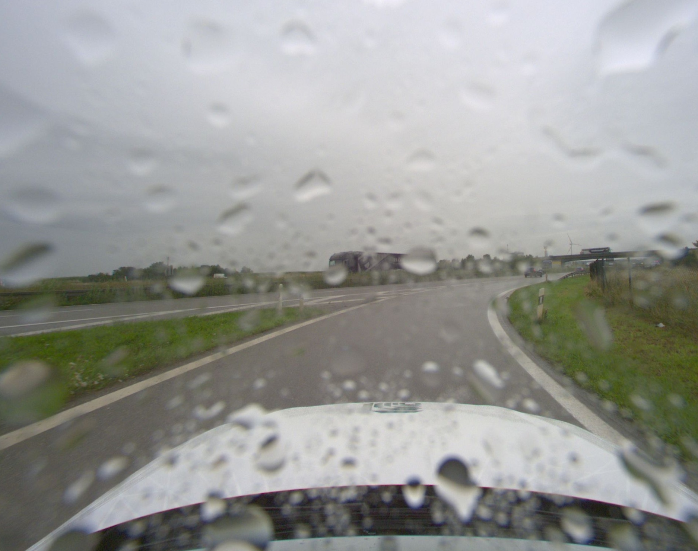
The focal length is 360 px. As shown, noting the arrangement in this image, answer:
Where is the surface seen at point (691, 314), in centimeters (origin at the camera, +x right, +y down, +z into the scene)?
(723, 82, 692)

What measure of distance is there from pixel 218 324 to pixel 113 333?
227cm

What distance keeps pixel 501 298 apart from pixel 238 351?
527 inches

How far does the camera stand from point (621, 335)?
24.3ft

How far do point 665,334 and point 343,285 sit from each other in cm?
2668

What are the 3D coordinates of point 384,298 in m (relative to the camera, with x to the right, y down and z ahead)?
(1.82, 1.13, 17.75)

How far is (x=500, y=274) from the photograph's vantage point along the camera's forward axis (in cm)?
6147

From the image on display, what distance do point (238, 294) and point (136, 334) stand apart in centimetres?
1613

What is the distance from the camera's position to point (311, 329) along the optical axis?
9.01 meters

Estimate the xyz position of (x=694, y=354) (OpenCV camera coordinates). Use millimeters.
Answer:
(5737, 1295, 5454)

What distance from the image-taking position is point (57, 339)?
338 inches

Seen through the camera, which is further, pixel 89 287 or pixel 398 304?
pixel 89 287

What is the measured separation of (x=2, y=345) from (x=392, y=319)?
337 inches

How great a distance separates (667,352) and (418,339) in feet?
14.7

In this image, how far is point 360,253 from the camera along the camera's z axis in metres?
47.3

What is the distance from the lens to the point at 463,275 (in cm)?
5038

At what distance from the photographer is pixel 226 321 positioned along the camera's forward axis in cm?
1087

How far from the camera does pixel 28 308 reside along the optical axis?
704 inches

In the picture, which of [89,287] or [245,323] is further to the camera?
[89,287]

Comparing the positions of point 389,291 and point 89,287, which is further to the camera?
point 389,291

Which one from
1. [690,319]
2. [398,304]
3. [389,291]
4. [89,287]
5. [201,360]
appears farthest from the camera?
[389,291]

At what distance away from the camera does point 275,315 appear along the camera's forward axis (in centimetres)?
1166

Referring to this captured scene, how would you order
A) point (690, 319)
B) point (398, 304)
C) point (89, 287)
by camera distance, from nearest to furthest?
point (690, 319), point (398, 304), point (89, 287)
